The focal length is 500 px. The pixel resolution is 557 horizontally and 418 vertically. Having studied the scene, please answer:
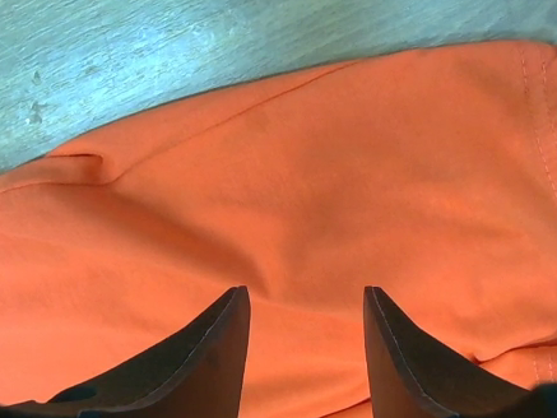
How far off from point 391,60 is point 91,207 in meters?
0.127

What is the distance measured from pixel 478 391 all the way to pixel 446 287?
13.9 centimetres

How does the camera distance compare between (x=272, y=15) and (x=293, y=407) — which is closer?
(x=272, y=15)

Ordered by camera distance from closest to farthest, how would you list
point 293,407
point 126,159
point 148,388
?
point 148,388 < point 126,159 < point 293,407

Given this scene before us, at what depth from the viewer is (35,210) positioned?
0.204 m

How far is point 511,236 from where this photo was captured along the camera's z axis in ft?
0.630

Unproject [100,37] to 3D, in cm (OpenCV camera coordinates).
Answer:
(-6.1, -5.9, 18.0)

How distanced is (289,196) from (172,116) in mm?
52

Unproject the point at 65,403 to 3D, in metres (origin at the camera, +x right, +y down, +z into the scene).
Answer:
(-0.029, 0.027, 0.069)

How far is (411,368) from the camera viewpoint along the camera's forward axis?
83 mm

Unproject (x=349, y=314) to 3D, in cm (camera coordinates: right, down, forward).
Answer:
(3.1, 4.5, 21.3)

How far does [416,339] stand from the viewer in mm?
98

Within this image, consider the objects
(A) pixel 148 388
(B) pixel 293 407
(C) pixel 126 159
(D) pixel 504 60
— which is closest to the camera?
(A) pixel 148 388

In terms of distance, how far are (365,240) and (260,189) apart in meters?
0.046

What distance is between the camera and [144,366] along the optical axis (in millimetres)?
90

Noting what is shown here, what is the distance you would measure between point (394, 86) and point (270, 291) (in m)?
0.098

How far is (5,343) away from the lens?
0.238m

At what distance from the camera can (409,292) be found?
8.04 inches

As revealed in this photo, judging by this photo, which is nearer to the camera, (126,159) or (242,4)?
(242,4)

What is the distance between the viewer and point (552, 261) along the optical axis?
0.195 meters

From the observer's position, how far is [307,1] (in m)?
0.167

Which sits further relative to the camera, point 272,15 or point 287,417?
point 287,417

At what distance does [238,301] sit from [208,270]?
7.4 cm
